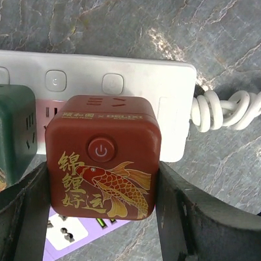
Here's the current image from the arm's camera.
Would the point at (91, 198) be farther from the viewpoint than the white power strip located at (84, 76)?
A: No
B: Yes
A
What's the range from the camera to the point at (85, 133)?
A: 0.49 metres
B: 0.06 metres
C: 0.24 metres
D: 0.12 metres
D
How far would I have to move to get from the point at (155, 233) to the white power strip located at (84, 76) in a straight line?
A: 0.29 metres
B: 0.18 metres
B
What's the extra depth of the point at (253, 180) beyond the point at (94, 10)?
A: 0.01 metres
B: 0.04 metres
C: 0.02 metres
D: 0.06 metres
D
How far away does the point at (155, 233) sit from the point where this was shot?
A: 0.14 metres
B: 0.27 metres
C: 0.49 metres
B
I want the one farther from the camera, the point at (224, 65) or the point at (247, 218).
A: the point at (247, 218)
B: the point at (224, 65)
B
